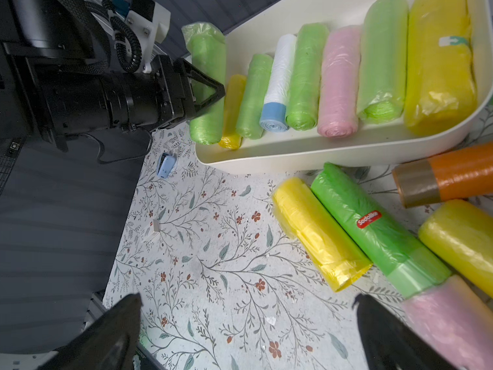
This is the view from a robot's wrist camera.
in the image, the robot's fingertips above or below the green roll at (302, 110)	below
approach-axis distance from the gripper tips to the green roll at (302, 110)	25 cm
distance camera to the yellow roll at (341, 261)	22 cm
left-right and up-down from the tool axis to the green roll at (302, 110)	7 cm to the right / 4 cm up
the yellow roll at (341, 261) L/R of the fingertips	right
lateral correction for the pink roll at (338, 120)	right
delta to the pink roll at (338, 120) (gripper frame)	11 cm to the right / 3 cm up / 21 cm forward
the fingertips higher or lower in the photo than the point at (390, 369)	higher
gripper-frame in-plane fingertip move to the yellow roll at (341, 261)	9 cm to the right / 8 cm down
